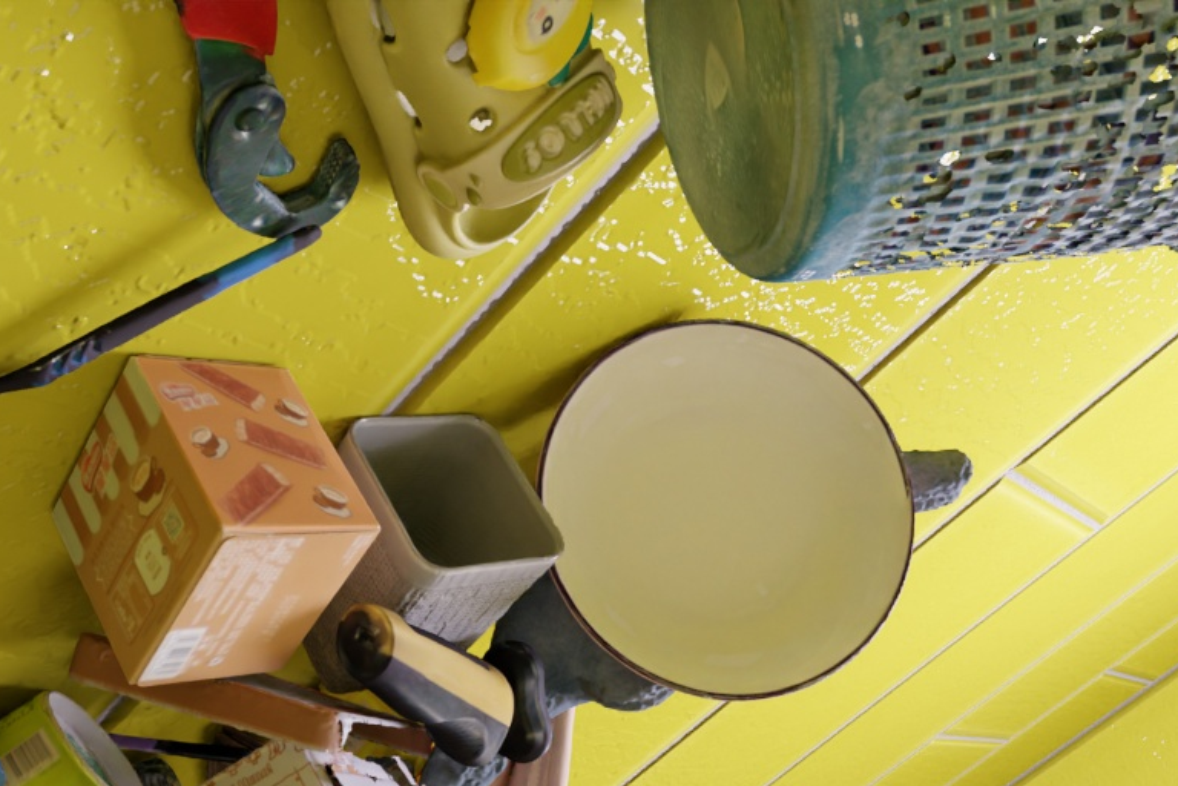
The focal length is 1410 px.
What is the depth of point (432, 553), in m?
0.640
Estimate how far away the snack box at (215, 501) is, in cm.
57.1
